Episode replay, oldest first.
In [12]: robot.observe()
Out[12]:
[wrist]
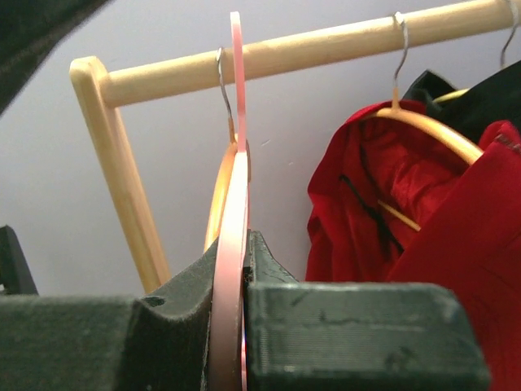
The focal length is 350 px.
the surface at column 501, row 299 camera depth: 0.22 meters
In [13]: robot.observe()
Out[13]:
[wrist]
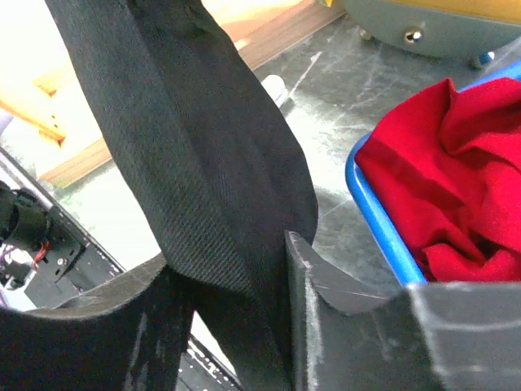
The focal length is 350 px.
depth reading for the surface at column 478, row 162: 0.29 meters
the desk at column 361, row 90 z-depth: 0.49 meters
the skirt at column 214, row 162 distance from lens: 0.11 meters
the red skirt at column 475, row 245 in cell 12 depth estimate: 0.22 meters
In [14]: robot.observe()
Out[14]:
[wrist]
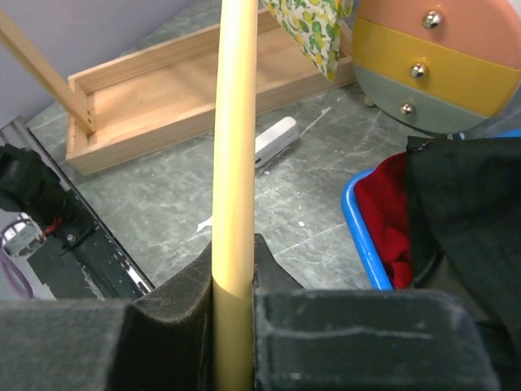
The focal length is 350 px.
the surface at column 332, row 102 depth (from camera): 0.65 meters
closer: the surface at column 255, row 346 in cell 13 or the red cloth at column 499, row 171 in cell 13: The surface at column 255, row 346 in cell 13
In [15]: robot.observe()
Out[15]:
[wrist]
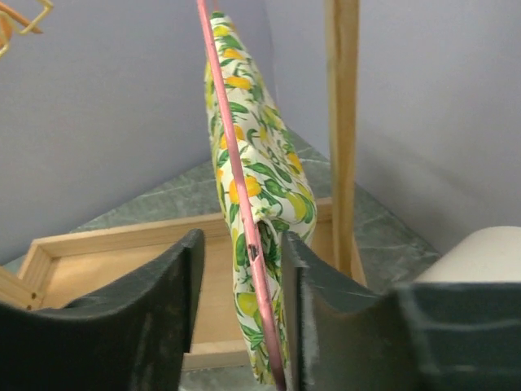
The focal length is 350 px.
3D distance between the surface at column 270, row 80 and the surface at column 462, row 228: 0.50 meters
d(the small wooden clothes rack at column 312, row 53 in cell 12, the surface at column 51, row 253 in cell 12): 0.52 meters
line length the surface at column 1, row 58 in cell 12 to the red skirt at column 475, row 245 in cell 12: 0.24 meters
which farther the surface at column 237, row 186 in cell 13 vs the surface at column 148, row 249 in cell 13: The surface at column 148, row 249 in cell 13
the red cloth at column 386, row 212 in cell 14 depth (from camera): 0.40 meters
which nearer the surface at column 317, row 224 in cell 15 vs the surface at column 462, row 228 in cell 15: The surface at column 462, row 228 in cell 15
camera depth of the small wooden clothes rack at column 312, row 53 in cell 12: 0.29 meters
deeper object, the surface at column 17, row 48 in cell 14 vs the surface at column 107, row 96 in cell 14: The surface at column 107, row 96 in cell 14
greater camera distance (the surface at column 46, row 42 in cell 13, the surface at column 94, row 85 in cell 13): The surface at column 46, row 42 in cell 13
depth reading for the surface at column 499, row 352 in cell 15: 0.03 meters
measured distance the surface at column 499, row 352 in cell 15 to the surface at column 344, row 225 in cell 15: 0.39 meters
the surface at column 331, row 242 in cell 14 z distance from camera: 0.52 meters
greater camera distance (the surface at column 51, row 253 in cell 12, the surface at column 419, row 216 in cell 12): The surface at column 51, row 253 in cell 12
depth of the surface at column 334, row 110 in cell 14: 0.64 meters
